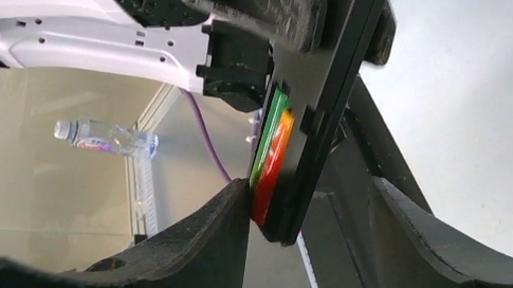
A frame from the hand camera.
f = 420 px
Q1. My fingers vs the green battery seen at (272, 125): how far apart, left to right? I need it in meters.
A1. left: 0.013 m

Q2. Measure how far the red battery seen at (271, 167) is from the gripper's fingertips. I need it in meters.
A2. 0.021 m

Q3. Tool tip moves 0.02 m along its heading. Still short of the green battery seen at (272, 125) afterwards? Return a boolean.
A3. false

